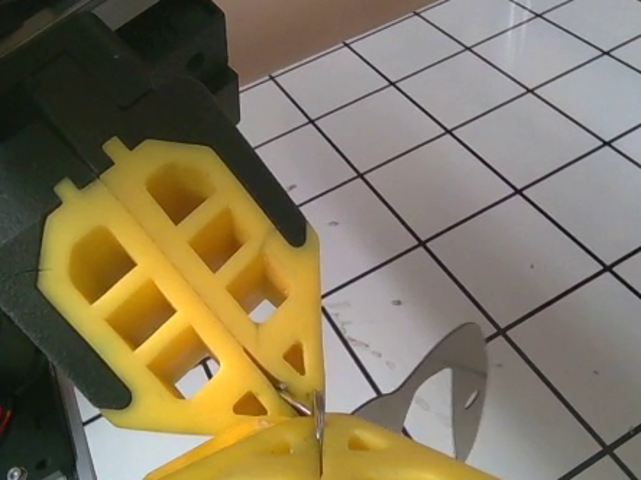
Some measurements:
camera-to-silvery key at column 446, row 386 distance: 40cm
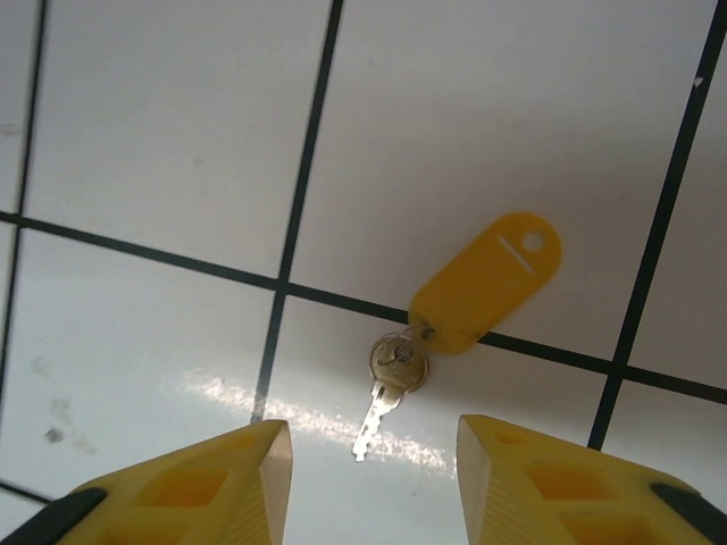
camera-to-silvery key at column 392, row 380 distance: 13cm
